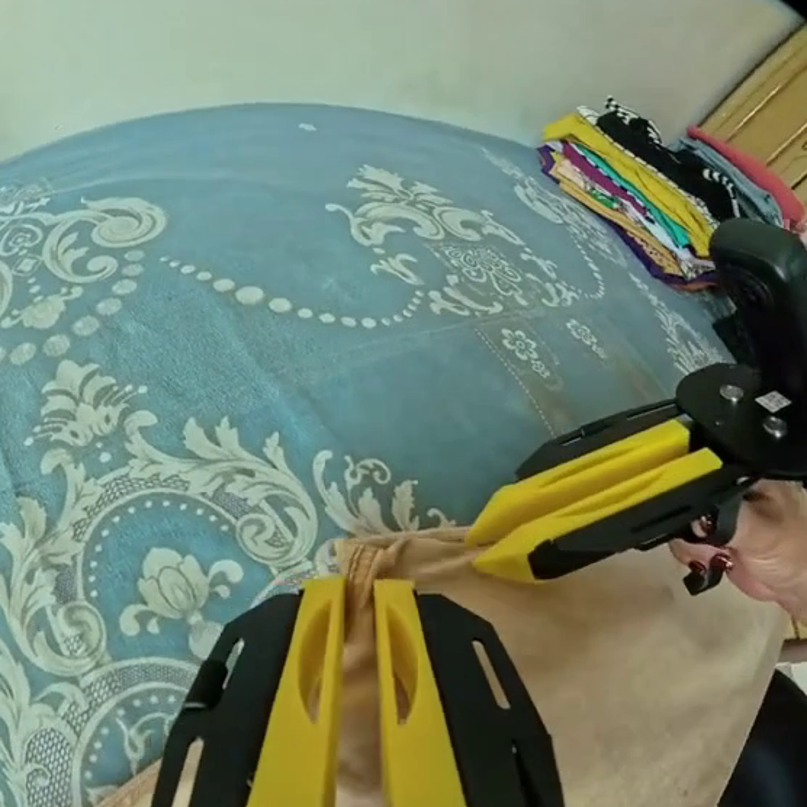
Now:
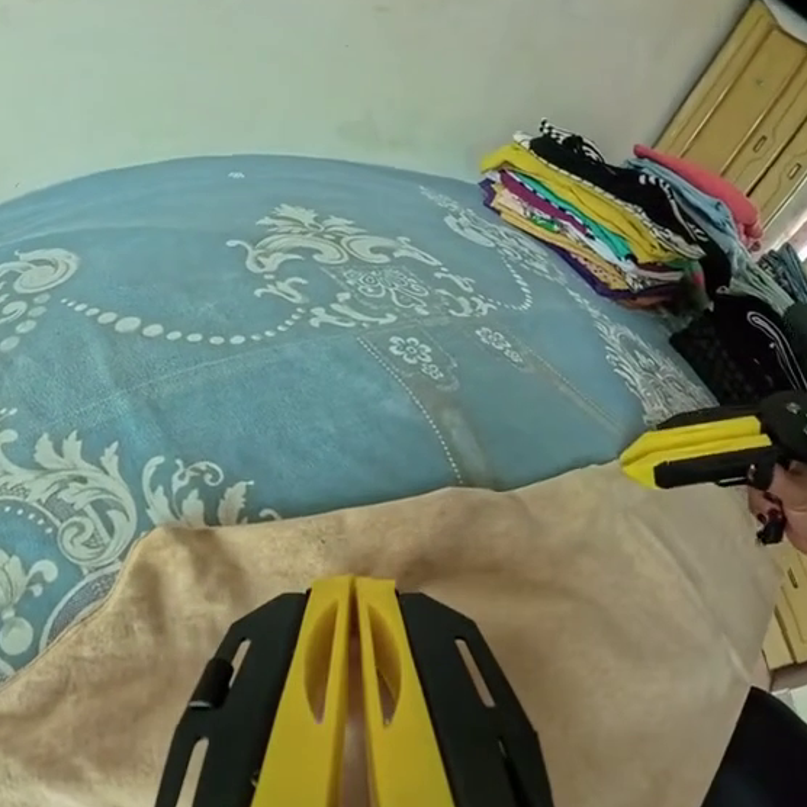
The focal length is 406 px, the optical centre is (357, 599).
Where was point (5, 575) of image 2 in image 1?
[181, 577]
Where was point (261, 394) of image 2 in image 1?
[407, 388]
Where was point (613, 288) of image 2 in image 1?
[667, 272]
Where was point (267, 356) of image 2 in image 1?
[402, 344]
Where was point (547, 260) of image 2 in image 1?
[608, 239]
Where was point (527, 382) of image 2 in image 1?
[612, 381]
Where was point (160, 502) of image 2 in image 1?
[336, 500]
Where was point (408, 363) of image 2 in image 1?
[520, 359]
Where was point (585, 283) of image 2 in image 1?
[642, 266]
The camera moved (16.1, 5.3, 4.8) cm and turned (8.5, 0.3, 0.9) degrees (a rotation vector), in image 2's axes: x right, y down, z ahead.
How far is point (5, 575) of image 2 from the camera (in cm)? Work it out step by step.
Match in image 1: (181, 577)
Lens distortion: too large to triangulate
Estimated depth ≈ 28.2 cm
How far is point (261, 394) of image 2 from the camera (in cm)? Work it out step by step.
Match in image 1: (407, 388)
Lens distortion: too large to triangulate
Estimated depth ≈ 42.0 cm
